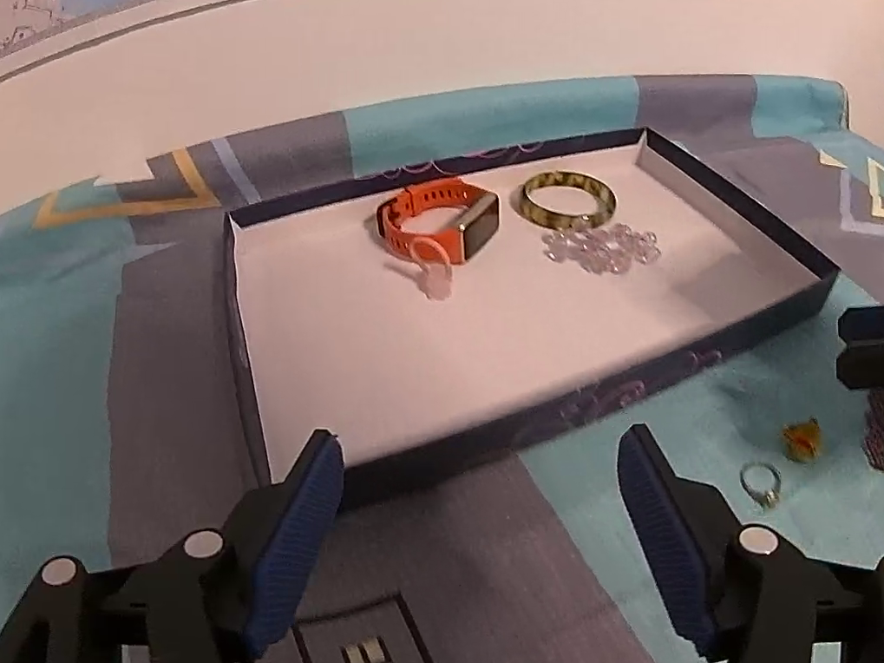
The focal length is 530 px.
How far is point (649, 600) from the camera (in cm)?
15.5
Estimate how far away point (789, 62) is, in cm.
50.1
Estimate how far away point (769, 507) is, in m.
0.178
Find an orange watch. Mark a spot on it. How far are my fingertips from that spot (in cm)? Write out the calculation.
Where the fingertips would meet: pixel (477, 439), depth ≈ 13.1 cm
Orange watch: pixel (463, 239), depth ≈ 27.5 cm
Ahead = object depth − fingertip depth = 27.5 − 13.1 = 14.4 cm
Right of the fingertips ≈ -0.7 cm
Down from the fingertips ≈ -6.7 cm
Straight-line distance = √(ahead² + right² + down²) = √(14.4² + (-0.7)² + (-6.7)²) = 15.9 cm
